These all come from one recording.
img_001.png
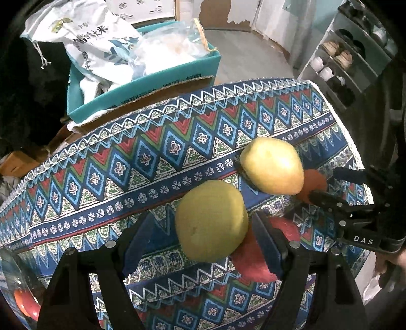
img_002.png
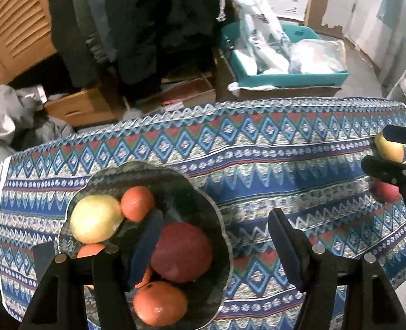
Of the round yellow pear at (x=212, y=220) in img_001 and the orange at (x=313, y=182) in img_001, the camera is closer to the round yellow pear.
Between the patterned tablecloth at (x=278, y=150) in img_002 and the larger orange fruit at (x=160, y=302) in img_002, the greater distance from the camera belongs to the patterned tablecloth.
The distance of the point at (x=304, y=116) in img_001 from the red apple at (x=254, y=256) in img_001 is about 0.242 metres.
